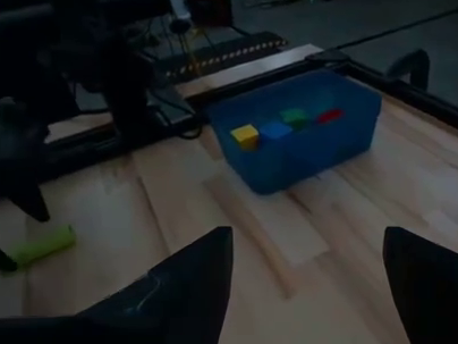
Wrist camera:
In image space from the wrist cam, does the gripper go up or down toward the bar @ 40,245?
down

Left or right of the gripper: the bar @ 40,245?
left

